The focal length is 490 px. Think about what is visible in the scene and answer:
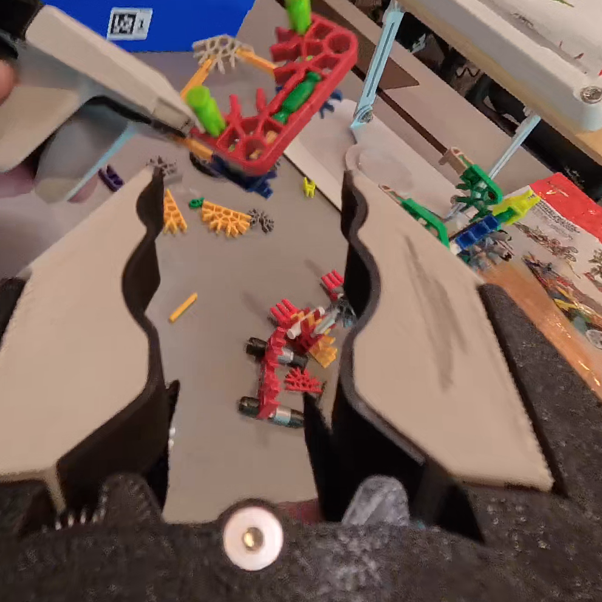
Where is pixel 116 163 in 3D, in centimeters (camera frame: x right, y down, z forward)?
(-13.9, -10.5, 34.2)

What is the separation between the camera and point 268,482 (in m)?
0.269

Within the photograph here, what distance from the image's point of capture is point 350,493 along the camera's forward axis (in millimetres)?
283

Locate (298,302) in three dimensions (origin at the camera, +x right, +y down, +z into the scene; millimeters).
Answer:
(-4, -3, 344)

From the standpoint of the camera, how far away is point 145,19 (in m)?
0.401

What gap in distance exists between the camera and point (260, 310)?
32.6cm

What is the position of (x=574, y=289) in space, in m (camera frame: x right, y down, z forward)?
(0.254, -0.019, 0.492)

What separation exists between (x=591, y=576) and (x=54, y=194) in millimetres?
193

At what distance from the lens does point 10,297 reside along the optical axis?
0.275 feet

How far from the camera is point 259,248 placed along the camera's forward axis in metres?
0.358

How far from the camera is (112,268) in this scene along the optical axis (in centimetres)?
9.2

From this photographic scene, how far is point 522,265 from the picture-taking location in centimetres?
47.0

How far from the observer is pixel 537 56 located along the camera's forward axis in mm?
299
